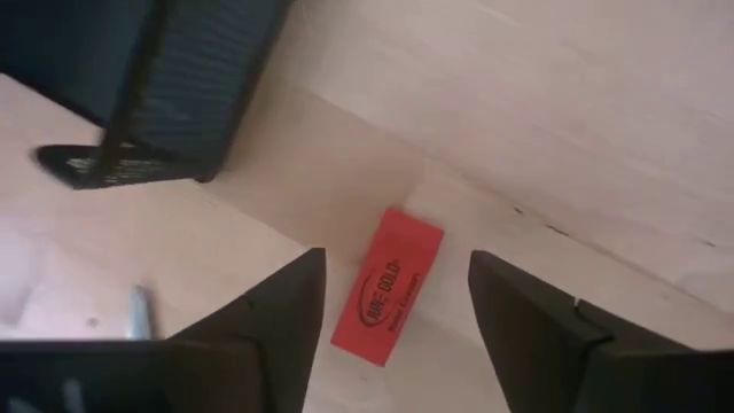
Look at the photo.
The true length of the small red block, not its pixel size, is 5.0 cm.
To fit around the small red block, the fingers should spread 2.0 cm.
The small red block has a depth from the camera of 11.8 cm.
